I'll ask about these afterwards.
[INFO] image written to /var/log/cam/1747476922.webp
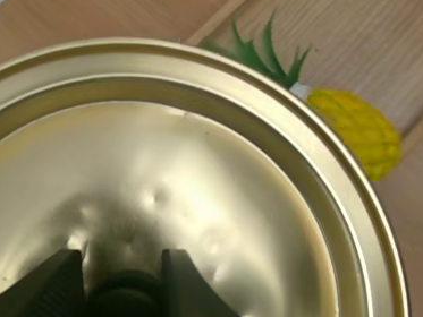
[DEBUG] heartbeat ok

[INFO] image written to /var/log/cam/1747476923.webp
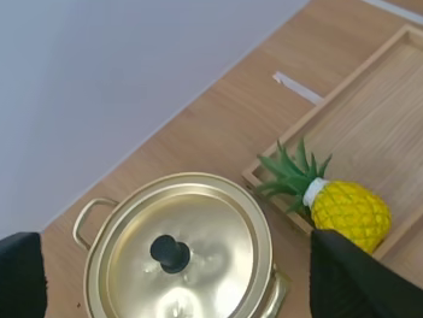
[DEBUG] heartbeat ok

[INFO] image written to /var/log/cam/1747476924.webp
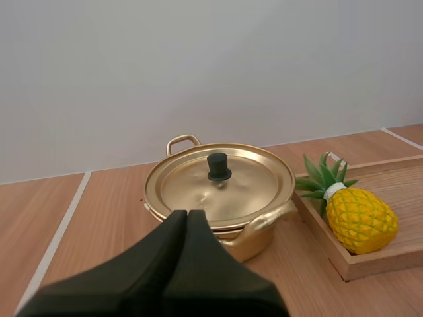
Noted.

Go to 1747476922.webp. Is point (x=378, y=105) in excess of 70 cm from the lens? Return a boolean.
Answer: false
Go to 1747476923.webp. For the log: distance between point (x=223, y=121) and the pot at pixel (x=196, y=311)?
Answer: approx 25.4 cm
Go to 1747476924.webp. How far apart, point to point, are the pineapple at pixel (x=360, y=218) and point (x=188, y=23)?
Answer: roughly 35.7 cm
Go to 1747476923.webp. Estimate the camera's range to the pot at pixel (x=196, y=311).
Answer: It's 38.0 cm away.
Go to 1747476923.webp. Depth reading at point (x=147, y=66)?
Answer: 53.1 cm.
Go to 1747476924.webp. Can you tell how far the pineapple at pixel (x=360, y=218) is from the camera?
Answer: 24.3 cm, roughly.
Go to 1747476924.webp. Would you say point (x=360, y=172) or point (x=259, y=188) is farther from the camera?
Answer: Point (x=360, y=172) is further away.
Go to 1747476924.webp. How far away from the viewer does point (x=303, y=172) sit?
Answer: 43.2 cm.
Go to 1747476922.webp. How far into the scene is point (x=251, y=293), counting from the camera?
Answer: It's roughly 14.5 cm from the lens.
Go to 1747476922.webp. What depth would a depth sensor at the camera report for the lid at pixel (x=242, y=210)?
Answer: That's 14.6 cm.
